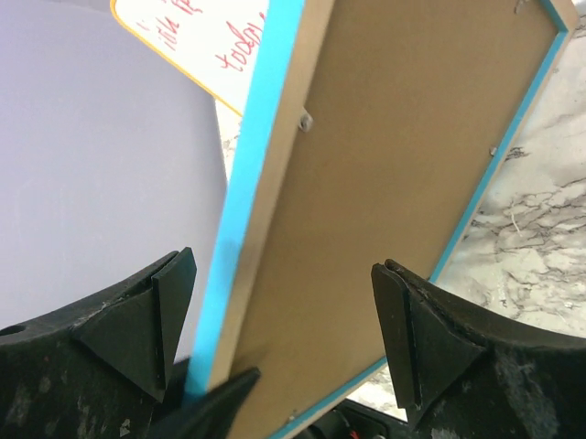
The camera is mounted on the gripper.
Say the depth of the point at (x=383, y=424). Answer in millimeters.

Approximately 564 millimeters.

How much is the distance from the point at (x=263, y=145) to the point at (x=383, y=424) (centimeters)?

Approximately 56.0 centimeters.

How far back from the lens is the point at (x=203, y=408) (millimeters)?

Approximately 197 millimeters.

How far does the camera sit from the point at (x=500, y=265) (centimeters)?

Approximately 41.0 centimeters.

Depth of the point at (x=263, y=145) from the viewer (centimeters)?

Approximately 16.0 centimeters.

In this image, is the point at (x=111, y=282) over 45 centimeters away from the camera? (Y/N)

Y.

